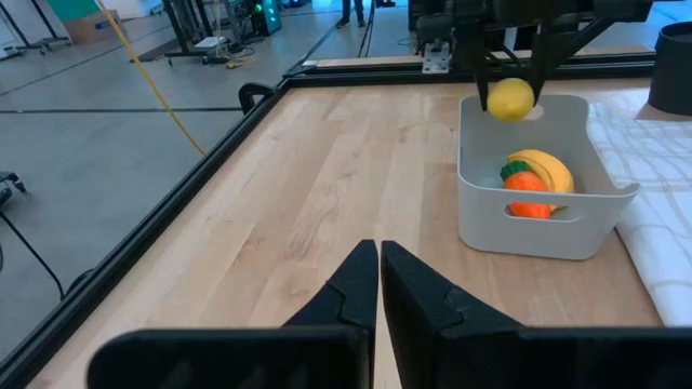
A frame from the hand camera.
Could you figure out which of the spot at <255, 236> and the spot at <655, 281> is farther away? the spot at <255, 236>
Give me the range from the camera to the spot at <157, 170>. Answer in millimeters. about 2452 mm
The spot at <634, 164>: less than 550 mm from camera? yes
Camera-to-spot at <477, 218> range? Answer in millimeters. about 317 mm
